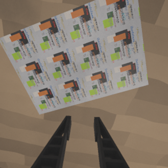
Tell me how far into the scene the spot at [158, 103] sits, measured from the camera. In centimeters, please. 32.2 centimeters
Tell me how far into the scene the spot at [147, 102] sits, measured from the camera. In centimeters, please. 32.0 centimeters
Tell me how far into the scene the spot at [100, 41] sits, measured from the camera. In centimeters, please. 25.9 centimeters
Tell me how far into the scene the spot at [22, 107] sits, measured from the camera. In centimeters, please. 31.8 centimeters
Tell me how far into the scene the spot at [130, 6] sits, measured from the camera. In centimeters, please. 23.7 centimeters
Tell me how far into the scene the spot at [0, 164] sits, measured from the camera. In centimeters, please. 40.6 centimeters
